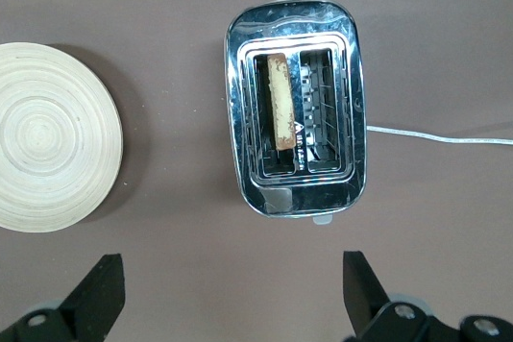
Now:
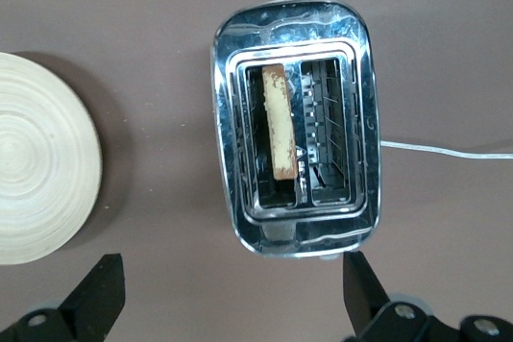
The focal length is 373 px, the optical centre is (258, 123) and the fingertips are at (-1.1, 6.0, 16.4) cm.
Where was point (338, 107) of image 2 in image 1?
[331, 91]
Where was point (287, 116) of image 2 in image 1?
[288, 94]
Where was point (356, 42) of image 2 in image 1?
[346, 35]
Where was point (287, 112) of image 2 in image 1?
[288, 91]
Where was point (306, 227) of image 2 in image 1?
[303, 191]
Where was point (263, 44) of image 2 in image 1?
[268, 36]
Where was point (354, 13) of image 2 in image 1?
[345, 11]
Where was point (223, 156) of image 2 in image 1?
[233, 130]
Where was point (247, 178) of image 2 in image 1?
[253, 149]
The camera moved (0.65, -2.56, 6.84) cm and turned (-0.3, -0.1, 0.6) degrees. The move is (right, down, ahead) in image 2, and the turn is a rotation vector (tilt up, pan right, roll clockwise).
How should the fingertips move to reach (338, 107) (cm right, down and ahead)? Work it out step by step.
Same point in image 1: (331, 91)
Lens distortion: small
With the camera's turn undone = (331, 91) rotated by (0.3, 0.1, -0.6) degrees = (331, 88)
Shift in y = 88 - 107 = -19 px
Pixels from centre = 88 - 123 = -35 px
Depth = (focal length * move down - pixels from centre * move ahead) / shift = (373 * (-2.56) - (-35) * 6.84) / (-19) = (-954.88 - (-239.4)) / (-19) = -715.48 / (-19) = 37.7 cm
Right of the camera = (x - centre x) * depth / focal length = (338 - 258) * 37.7 / 373 = 8.1 cm
Down from the camera = (y - centre y) * depth / focal length = (107 - 123) * 37.7 / 373 = -1.6 cm
From the fingertips = (right, down, depth) - fingertips = (8.1, -1.6, 37.7) - (-1.1, 6.0, 16.4) = (9.2, -7.6, 21.3) cm
Between the fingers? no
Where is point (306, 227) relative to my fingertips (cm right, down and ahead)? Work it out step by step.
Same point in image 1: (303, 191)
Lens distortion: small
With the camera's turn undone = (303, 191) rotated by (0.3, 0.1, -0.6) degrees = (304, 189)
Shift in y = 189 - 227 = -38 px
Pixels from centre = 189 - 123 = 66 px
Depth = (focal length * move down - pixels from centre * move ahead) / shift = (373 * (-2.56) - 66 * 6.84) / (-38) = (-954.88 - 451.44) / (-38) = -1406.32 / (-38) = 37.0 cm
Right of the camera = (x - centre x) * depth / focal length = (306 - 258) * 37.0 / 373 = 4.8 cm
Down from the camera = (y - centre y) * depth / focal length = (227 - 123) * 37.0 / 373 = 10.3 cm
From the fingertips = (right, down, depth) - fingertips = (4.8, 10.3, 37.0) - (-1.1, 6.0, 16.4) = (5.9, 4.3, 20.6) cm
Between the fingers? no
